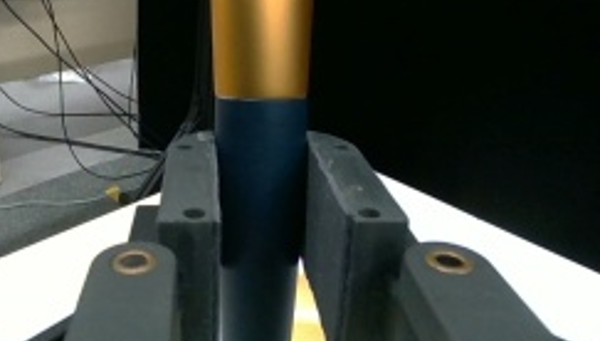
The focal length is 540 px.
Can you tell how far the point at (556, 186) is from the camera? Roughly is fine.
Roughly 0.87m from the viewpoint.
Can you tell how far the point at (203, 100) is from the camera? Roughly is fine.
Roughly 1.51m from the viewpoint.
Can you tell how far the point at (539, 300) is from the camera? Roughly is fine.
Roughly 0.41m from the viewpoint.
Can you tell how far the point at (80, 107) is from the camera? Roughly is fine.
Roughly 2.22m from the viewpoint.
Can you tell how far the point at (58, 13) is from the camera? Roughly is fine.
Roughly 1.56m from the viewpoint.
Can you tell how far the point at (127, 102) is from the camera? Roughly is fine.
Roughly 2.09m from the viewpoint.
